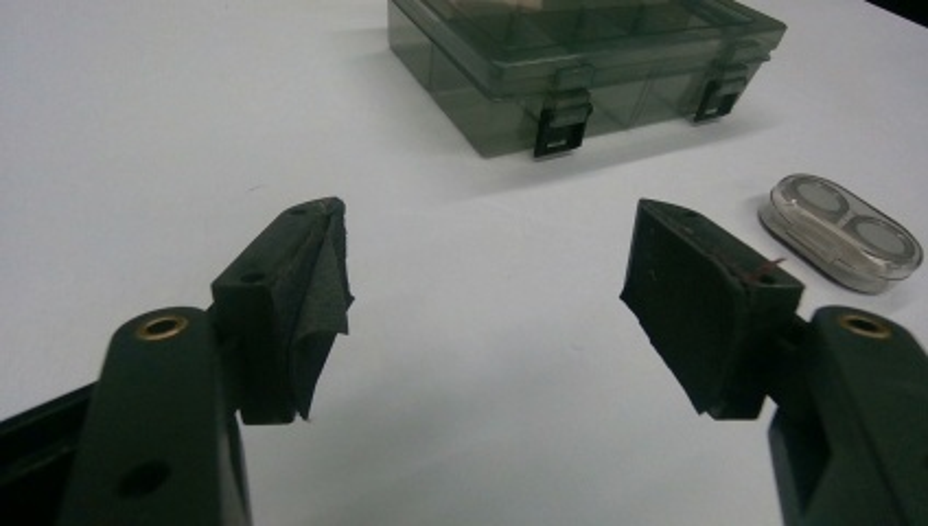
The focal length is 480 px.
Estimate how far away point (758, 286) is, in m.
0.075
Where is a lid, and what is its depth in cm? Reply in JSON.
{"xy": [526, 31], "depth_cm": 24.2}
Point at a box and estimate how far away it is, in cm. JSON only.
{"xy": [546, 71], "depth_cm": 20.7}
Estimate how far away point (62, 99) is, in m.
0.217
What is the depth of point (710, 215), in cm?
22.7
